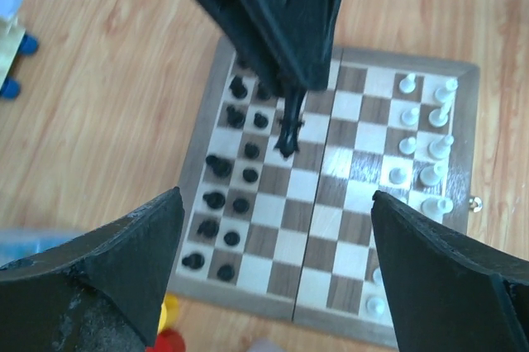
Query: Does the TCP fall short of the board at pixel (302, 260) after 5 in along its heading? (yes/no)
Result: No
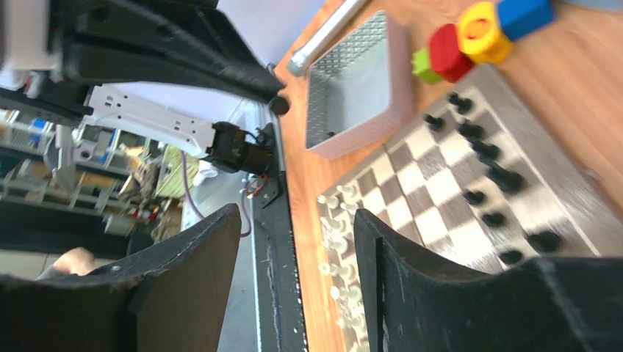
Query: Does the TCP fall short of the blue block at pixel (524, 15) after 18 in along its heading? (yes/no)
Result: No
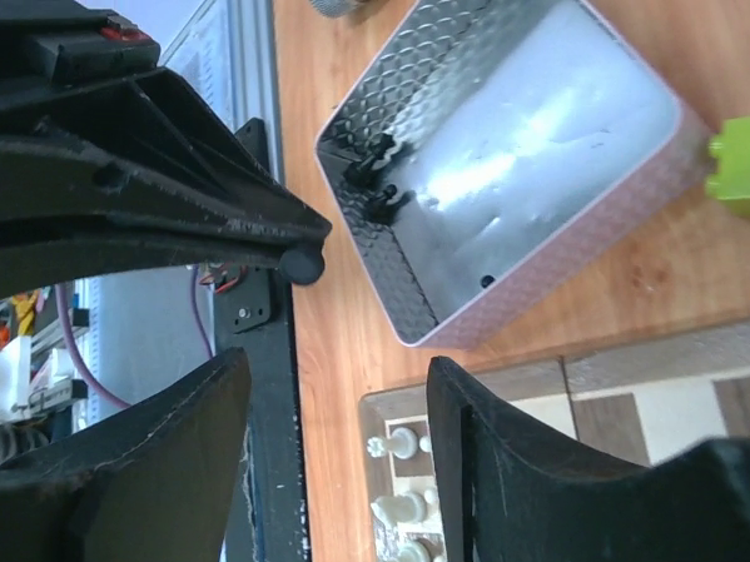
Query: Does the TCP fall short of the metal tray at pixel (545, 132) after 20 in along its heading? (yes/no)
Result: No
